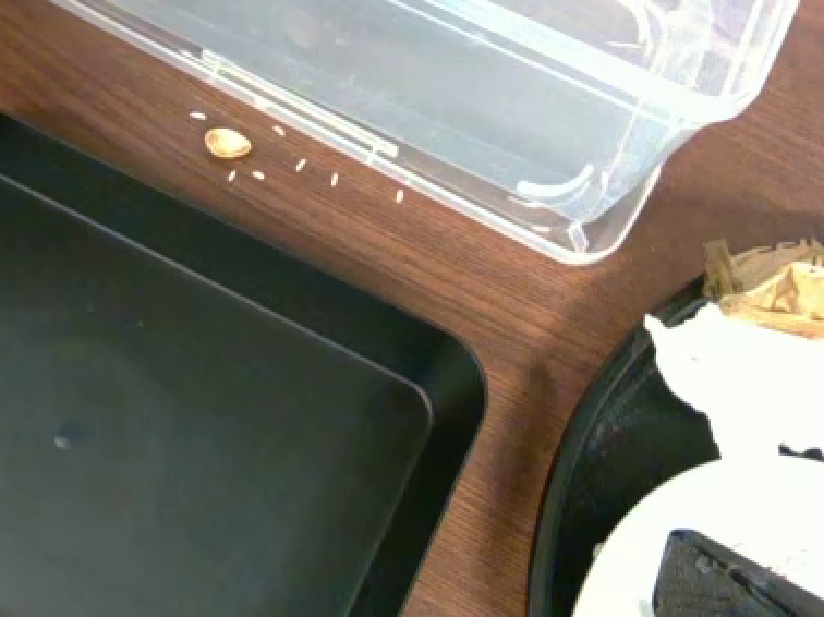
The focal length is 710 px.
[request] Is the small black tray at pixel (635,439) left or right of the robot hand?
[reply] right
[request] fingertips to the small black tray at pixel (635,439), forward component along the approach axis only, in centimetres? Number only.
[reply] 16.8
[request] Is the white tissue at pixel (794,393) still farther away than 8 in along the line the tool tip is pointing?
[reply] no
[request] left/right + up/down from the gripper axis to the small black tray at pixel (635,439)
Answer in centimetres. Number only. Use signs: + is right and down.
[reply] [12.9, 9.8]
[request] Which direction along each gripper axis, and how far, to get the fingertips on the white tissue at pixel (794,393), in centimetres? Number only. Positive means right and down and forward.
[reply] [18.3, 7.2, 16.1]
